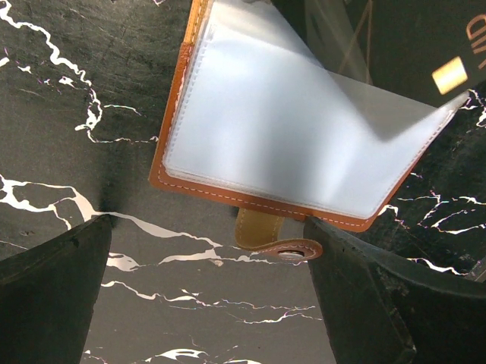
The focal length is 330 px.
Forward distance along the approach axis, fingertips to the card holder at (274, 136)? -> Approximately 0.8 cm
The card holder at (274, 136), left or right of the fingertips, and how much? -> 2.6 cm to the right
